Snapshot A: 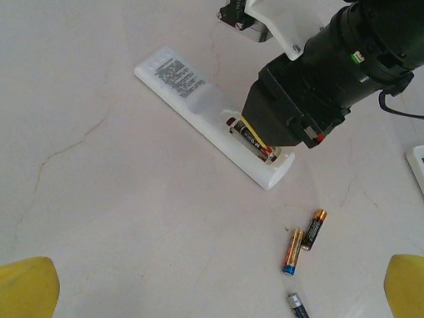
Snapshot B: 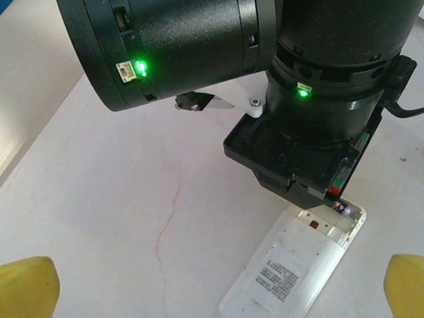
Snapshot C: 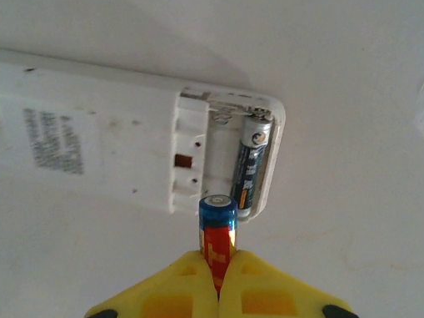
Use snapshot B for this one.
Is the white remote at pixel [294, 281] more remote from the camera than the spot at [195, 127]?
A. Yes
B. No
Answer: B
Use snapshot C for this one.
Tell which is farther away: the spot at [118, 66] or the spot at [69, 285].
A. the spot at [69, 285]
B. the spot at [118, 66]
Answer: A
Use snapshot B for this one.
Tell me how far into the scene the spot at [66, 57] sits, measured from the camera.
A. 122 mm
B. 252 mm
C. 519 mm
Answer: C
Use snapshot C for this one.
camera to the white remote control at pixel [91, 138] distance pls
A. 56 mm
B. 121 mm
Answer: B
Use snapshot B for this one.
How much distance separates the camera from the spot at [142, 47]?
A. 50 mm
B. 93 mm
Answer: B
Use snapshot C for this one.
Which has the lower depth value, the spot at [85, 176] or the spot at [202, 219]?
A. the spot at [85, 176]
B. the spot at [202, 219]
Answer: B
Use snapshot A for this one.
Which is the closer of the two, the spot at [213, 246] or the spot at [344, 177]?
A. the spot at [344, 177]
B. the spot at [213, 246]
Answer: B
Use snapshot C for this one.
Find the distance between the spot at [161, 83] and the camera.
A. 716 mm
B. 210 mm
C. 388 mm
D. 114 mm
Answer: D
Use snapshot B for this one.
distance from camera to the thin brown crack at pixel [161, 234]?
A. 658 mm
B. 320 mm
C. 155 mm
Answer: B
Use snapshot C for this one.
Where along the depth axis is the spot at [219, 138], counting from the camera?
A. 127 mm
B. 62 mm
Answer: A
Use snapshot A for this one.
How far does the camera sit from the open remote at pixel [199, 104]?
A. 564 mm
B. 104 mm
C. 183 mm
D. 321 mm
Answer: D
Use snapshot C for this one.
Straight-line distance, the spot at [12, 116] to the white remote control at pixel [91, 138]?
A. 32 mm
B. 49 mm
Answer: A
